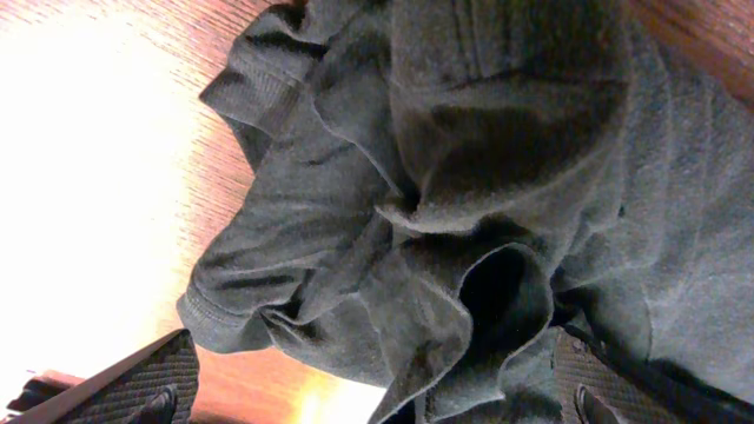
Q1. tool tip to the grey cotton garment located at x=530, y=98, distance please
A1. 7.2 centimeters

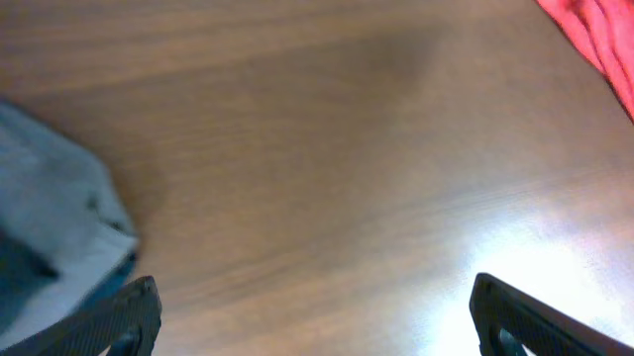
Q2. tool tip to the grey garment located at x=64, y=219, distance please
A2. 29.6 centimeters

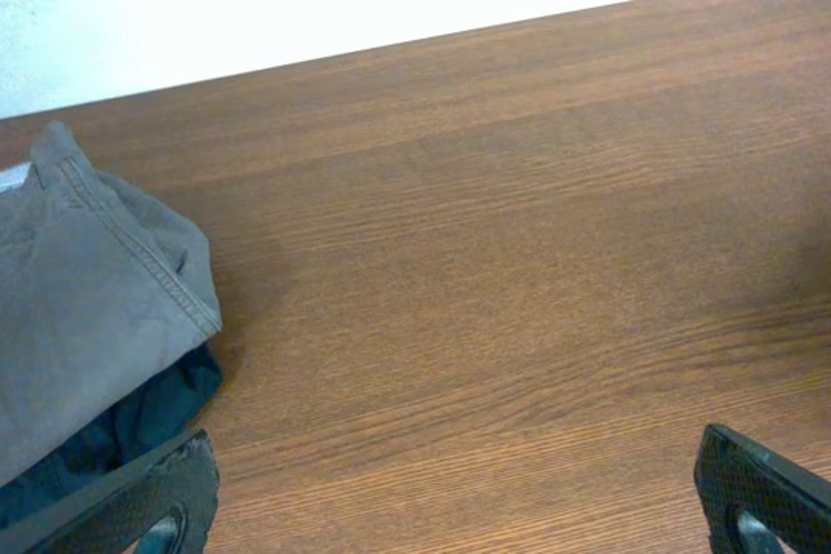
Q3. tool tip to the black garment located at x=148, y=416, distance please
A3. 29.4 centimeters

